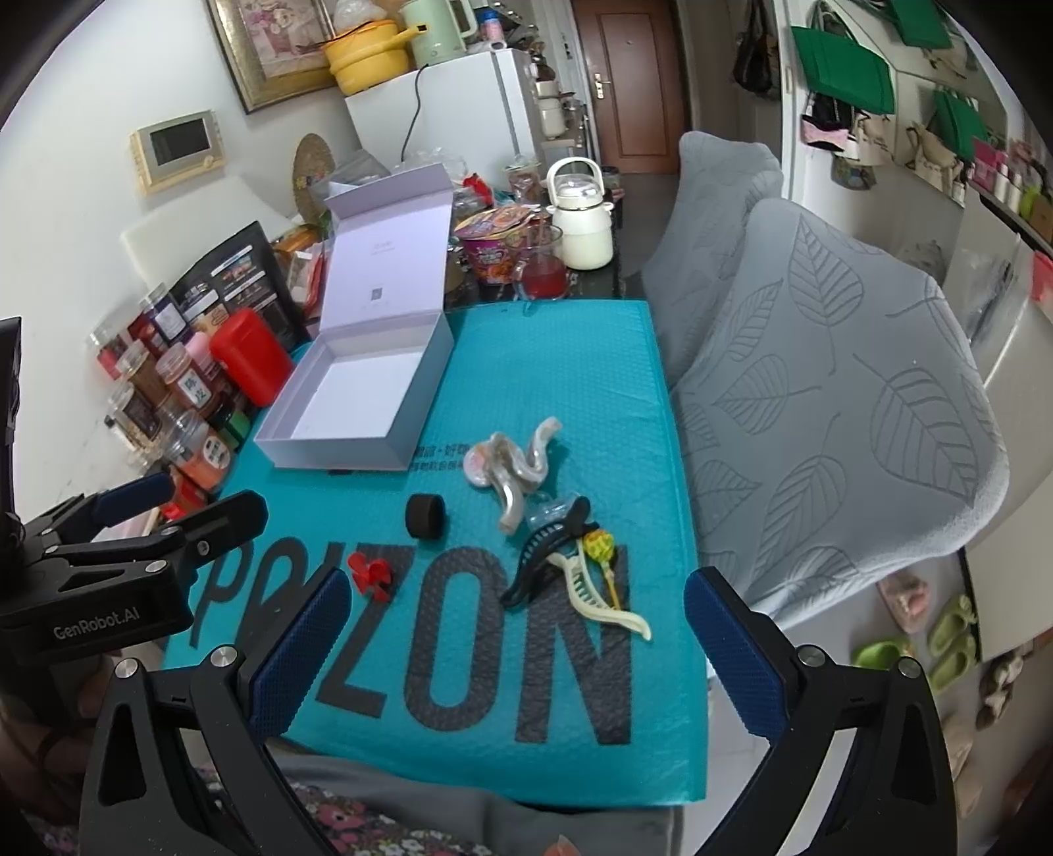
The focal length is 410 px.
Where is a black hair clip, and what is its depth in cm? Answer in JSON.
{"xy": [545, 550], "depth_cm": 33.2}
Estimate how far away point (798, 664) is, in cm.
6.2
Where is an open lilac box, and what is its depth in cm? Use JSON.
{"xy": [355, 394], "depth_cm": 54.7}
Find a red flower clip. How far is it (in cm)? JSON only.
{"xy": [369, 575], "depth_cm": 34.8}
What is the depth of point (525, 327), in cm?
54.9
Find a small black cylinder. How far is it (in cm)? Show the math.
Position in the image: (424, 517)
Edge pixels: (425, 493), (425, 541)
Span in the image = 541 − 493 = 48 px
Physical span ≈ 4.5 cm
Depth = focal length × physical span / span in the image = 410 × 4.5 / 48 = 38.4 cm
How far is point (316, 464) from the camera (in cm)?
46.8
